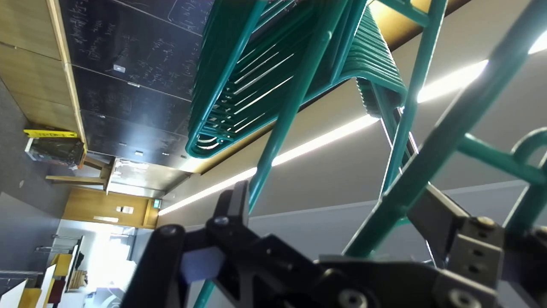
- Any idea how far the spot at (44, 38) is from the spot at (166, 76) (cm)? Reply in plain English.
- Roughly 92 centimetres in a straight line.
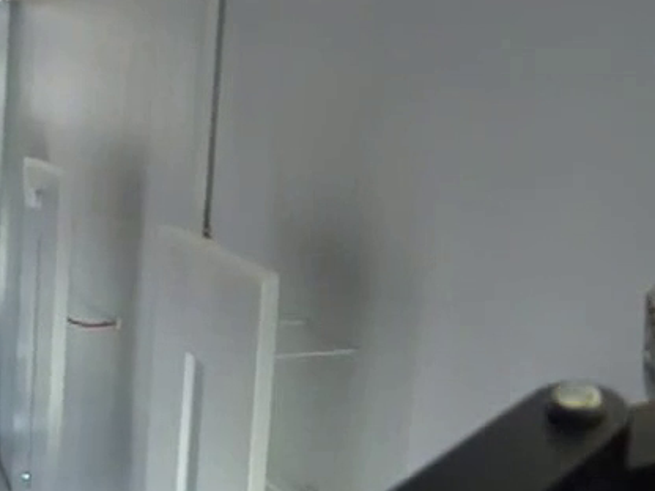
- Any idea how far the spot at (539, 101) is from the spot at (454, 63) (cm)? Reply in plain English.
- Roughly 43 centimetres in a straight line.
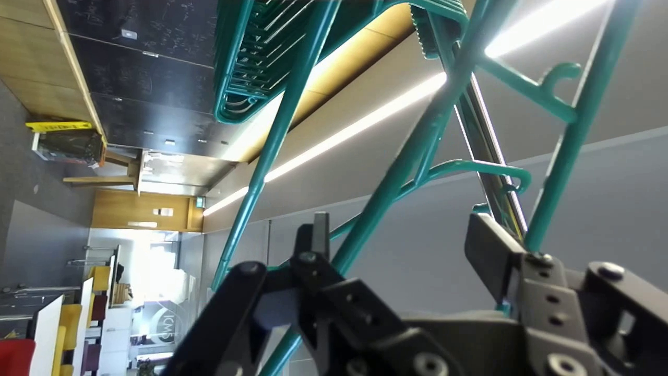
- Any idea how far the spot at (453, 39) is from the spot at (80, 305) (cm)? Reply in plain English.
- Roughly 464 centimetres in a straight line.
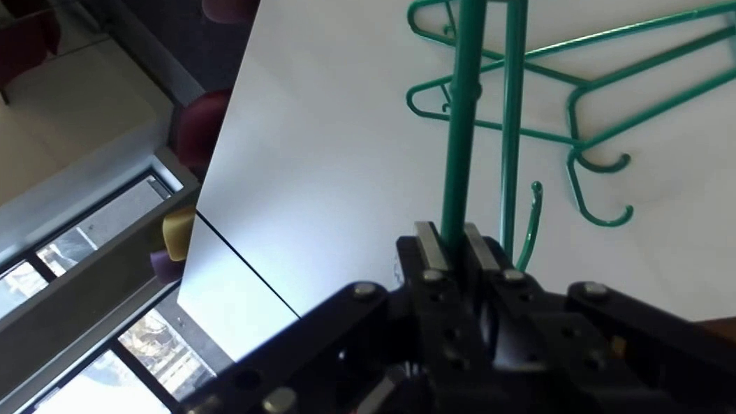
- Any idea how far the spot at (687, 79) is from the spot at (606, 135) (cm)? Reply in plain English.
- Roughly 10 centimetres in a straight line.
